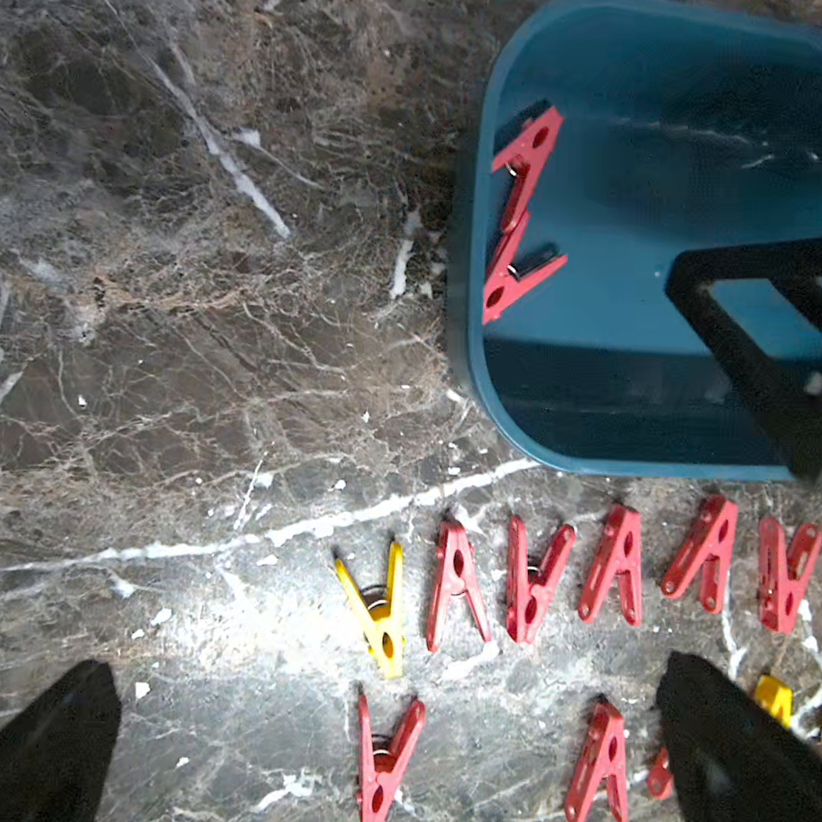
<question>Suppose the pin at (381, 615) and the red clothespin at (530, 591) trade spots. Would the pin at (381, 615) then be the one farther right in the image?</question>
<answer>Yes.</answer>
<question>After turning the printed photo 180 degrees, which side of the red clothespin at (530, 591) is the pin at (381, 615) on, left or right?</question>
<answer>Right.</answer>
